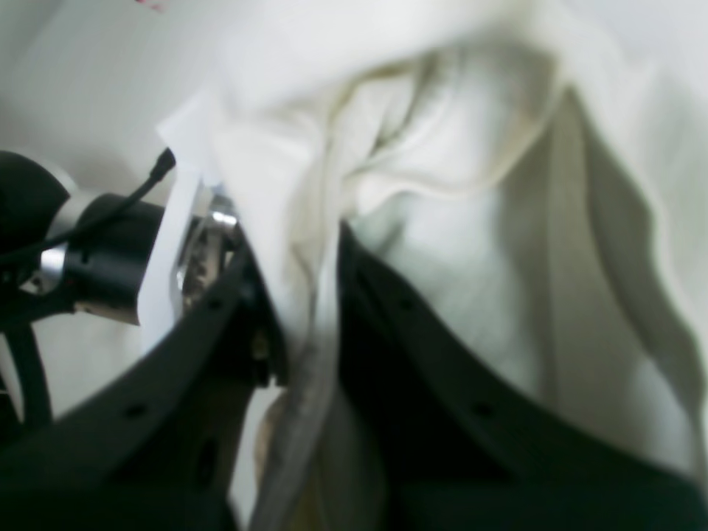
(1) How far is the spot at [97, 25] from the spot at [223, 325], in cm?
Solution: 57.0 cm
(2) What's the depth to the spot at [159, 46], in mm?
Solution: 399 mm
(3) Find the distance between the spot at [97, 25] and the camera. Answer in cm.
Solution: 46.1 cm
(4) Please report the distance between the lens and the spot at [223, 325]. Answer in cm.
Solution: 7.6 cm
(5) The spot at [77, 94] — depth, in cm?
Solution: 42.5 cm
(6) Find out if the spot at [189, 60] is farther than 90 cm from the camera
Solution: no
